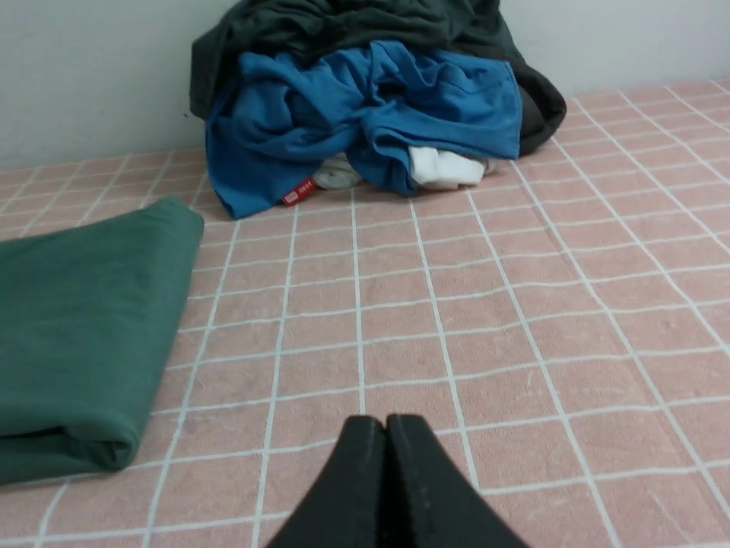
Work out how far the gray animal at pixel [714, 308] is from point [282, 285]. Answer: I'd need a view that shows the gray animal, and this one doesn't.
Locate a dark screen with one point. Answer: This image doesn't seem to have a dark screen in it.
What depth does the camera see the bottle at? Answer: The camera can't see the bottle from here.
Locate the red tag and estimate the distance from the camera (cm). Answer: [298, 192], 58.0 centimeters
